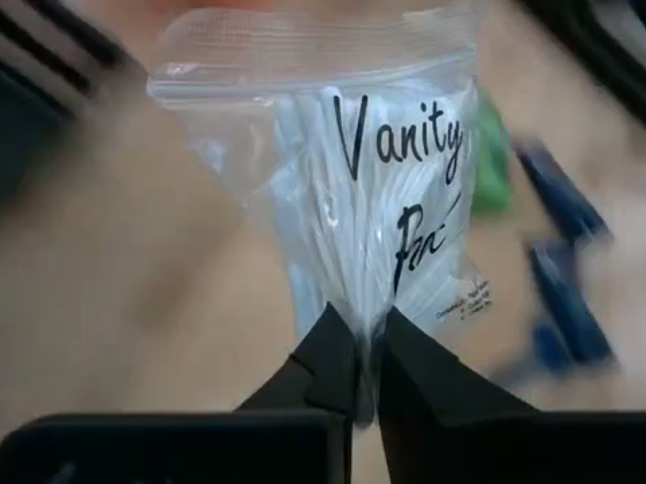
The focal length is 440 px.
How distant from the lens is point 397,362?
7.5cm

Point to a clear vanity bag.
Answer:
(343, 188)

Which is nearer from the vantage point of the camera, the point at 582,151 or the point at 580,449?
the point at 580,449

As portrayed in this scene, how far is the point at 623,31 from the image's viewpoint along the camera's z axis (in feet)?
1.659

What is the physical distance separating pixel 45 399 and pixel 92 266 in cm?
5.6

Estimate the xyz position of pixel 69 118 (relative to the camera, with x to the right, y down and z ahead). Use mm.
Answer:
(-123, -60, 210)

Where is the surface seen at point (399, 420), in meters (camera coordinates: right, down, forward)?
(0.013, 0.031, 0.075)

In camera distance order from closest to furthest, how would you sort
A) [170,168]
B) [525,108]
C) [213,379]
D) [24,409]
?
[24,409] → [213,379] → [170,168] → [525,108]

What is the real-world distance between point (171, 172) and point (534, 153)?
315 mm

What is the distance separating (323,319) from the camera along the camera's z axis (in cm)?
9.8

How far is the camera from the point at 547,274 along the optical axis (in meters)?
0.328

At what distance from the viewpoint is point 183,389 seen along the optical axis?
0.620 feet

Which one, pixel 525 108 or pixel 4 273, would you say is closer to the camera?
pixel 4 273

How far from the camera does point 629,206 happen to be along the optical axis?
16.92 inches

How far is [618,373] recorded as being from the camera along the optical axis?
327 mm

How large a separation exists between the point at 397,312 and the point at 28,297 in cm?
15.6

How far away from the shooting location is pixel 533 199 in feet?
1.182

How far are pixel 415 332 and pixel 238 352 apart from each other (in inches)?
5.37
